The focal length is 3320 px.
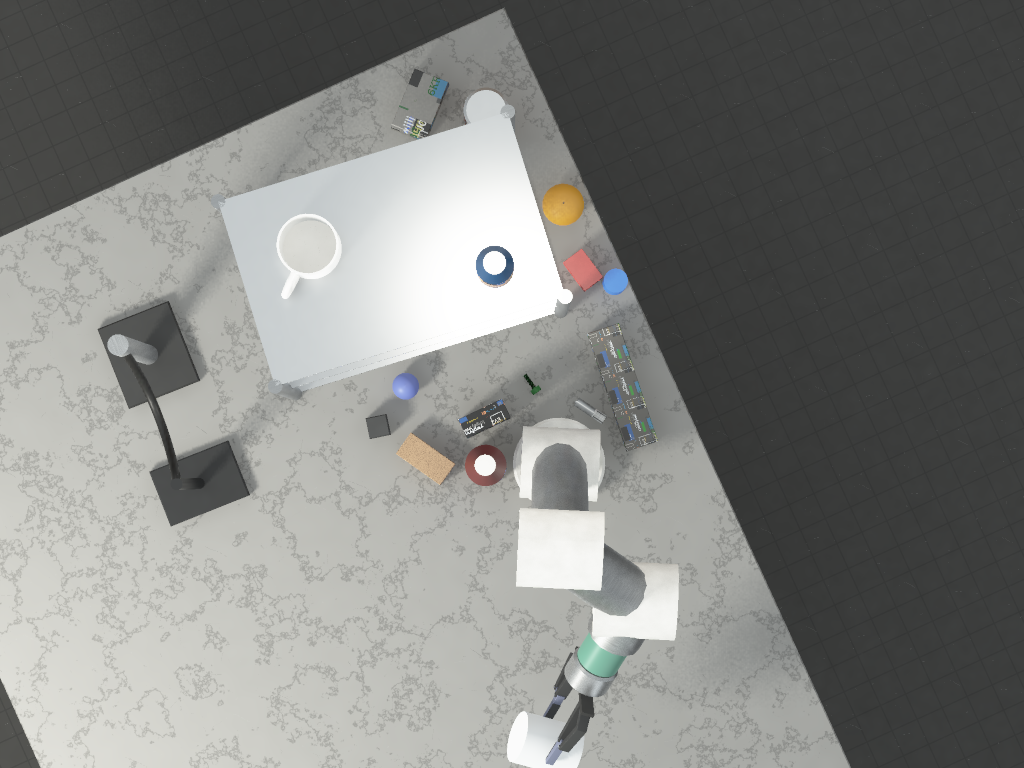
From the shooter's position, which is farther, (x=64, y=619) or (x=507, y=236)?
(x=64, y=619)

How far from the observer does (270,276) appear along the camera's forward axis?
4.52m

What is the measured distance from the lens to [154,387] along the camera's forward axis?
16.164 ft

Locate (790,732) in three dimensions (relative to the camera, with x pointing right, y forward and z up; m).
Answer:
(0.413, 4.928, -0.517)

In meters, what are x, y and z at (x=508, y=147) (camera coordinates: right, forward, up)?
(-0.005, 4.526, 0.322)

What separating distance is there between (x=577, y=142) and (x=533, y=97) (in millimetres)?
724

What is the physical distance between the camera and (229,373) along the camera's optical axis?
16.215ft

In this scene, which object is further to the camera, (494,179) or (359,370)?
(359,370)

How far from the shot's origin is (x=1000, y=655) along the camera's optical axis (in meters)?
5.65

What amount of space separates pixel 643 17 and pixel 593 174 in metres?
0.28

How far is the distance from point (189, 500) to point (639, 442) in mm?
672

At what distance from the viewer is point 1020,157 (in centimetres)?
567.2

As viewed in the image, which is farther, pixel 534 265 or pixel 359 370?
pixel 359 370

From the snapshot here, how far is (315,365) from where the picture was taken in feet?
14.82

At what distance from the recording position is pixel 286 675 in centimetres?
493.0

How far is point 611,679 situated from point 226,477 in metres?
0.70

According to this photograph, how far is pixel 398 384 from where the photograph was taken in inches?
193.10
